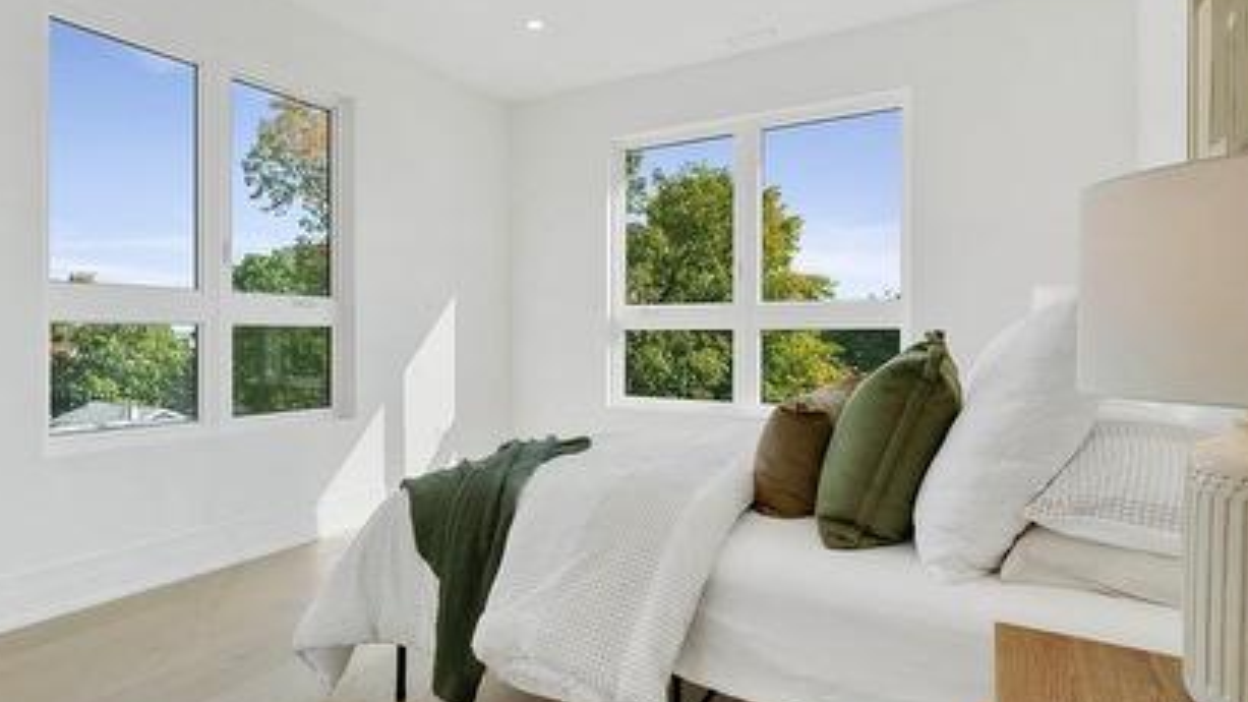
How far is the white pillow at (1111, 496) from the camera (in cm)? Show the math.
Opposite edges: (1028, 507), (1182, 533)
Real size ≈ 27.3 cm
Size in the image = √((1182 - 1028)² + (533 - 507)²) = 156 px
Focal length ≈ 760 px
Distance = focal length × real size / size in the image = 760 × 27.3 / 156 = 133.0 cm
